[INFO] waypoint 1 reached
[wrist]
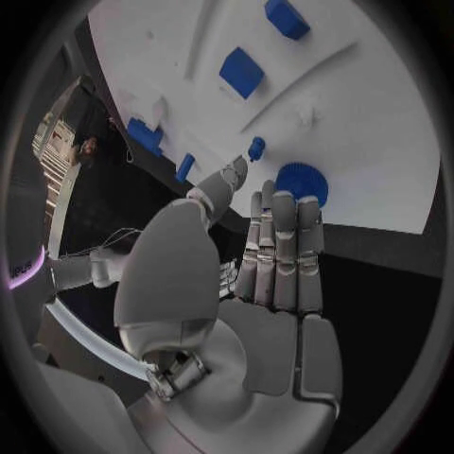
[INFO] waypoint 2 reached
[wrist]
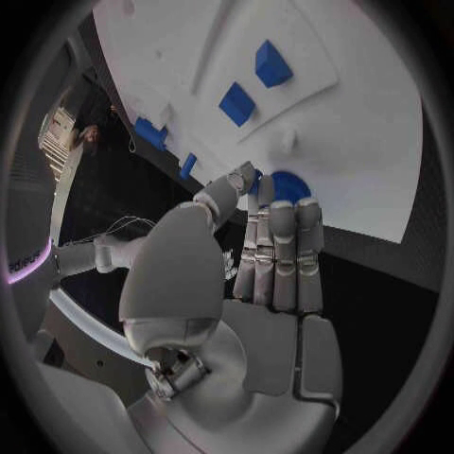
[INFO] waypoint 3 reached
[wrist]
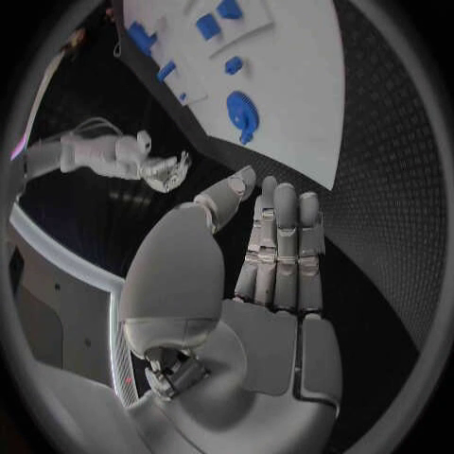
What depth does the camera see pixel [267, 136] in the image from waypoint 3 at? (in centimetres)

18.1

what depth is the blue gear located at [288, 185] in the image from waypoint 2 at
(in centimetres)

13.2

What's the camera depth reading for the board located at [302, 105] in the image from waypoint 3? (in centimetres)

9.6

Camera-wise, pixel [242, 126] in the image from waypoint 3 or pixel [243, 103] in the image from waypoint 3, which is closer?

pixel [243, 103] in the image from waypoint 3

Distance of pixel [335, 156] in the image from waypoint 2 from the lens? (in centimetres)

7.8

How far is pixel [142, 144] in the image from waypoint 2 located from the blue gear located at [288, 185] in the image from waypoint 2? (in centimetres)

48.2

